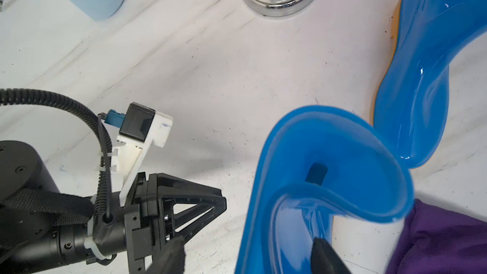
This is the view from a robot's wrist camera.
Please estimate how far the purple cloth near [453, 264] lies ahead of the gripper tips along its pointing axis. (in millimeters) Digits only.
102
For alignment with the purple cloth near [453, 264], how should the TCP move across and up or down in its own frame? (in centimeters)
right by 21.2, down by 16.0
